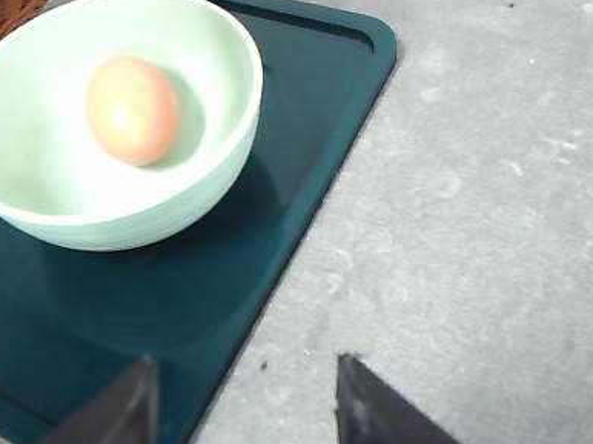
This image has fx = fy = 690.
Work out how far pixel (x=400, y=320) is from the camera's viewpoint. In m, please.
Maybe 0.285 metres.
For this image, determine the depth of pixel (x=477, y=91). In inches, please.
Depth: 13.9 inches.
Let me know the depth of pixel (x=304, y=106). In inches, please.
Approximately 13.8 inches.
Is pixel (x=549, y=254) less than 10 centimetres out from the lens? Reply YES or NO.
NO
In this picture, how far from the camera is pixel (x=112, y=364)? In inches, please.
I'd say 11.0 inches.
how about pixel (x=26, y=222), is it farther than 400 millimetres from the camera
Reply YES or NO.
NO
